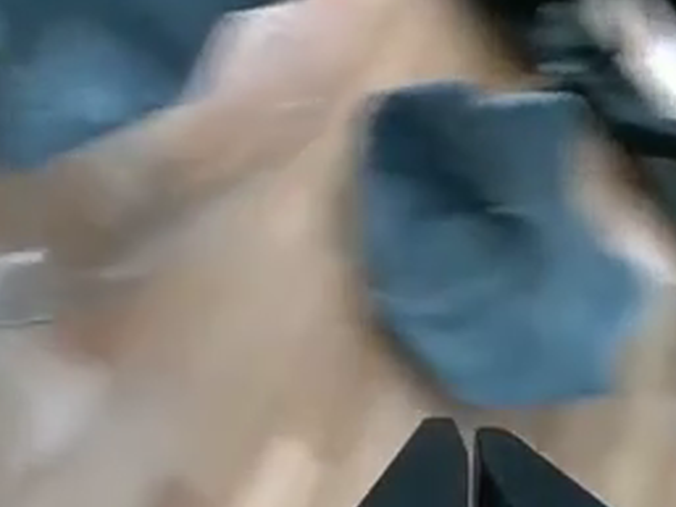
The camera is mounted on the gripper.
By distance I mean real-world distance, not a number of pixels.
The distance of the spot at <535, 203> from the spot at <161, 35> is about 31 centimetres.
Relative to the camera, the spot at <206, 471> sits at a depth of 38 centimetres.
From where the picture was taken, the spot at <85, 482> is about 35 centimetres away.
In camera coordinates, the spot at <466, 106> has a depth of 47 centimetres.
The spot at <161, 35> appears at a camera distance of 30 centimetres.
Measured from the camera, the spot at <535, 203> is 54 centimetres away.
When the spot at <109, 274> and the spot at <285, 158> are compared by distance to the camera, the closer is the spot at <109, 274>.
